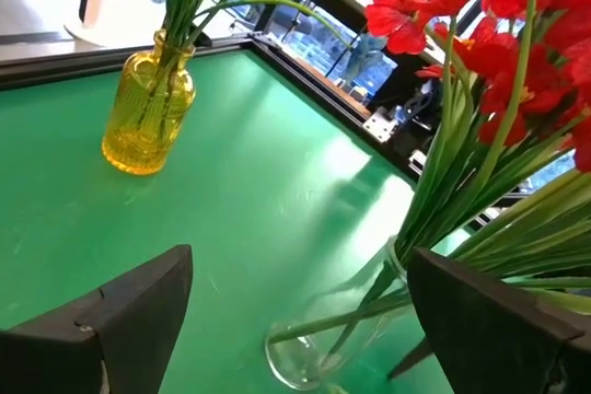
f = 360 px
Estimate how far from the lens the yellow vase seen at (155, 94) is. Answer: 29.3 cm
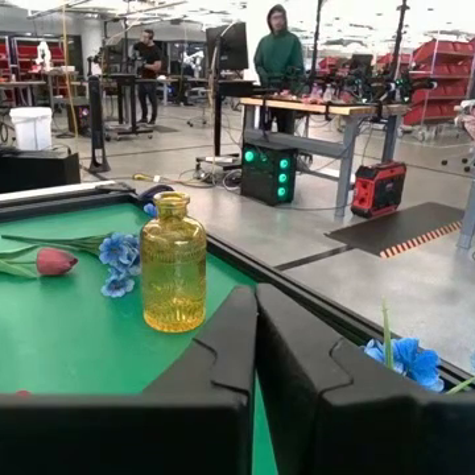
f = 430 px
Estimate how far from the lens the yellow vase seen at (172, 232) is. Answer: 39.4 cm
